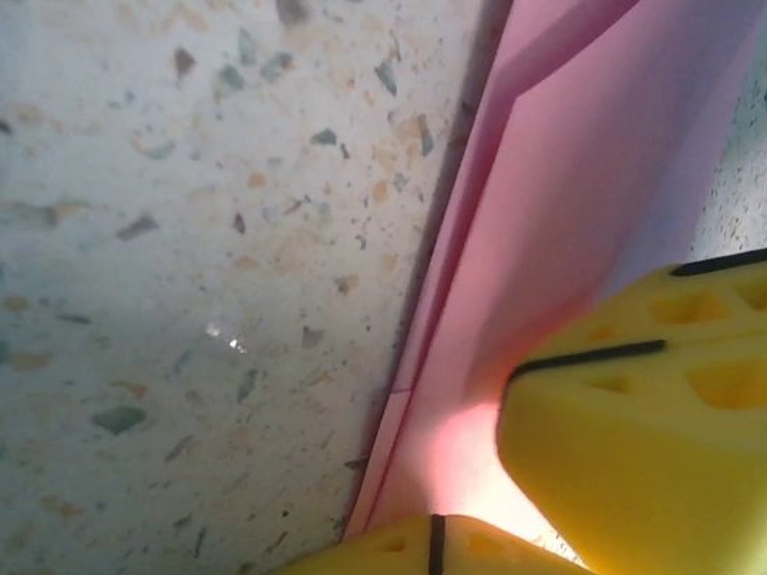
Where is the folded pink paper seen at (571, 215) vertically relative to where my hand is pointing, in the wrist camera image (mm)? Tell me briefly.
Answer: 49 mm up in the wrist view.
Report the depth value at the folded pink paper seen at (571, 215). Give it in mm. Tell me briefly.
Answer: Estimated at 96 mm.
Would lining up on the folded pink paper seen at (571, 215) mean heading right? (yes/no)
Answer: yes
